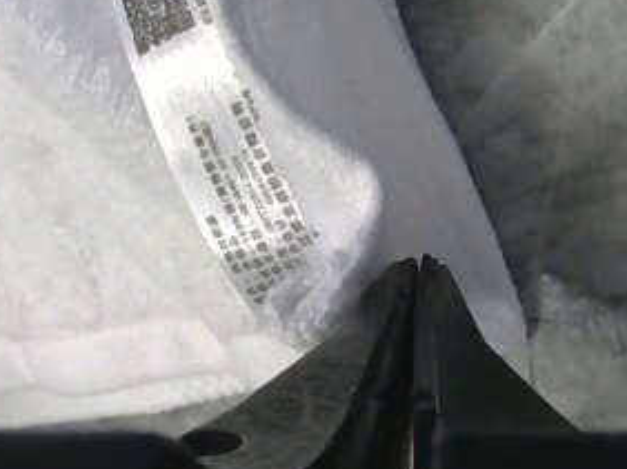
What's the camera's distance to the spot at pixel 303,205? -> 0.15 meters
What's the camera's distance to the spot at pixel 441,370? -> 0.10 meters
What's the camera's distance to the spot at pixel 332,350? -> 0.10 meters
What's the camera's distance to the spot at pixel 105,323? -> 0.23 meters
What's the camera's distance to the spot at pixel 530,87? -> 0.14 meters
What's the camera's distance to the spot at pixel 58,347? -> 0.25 meters
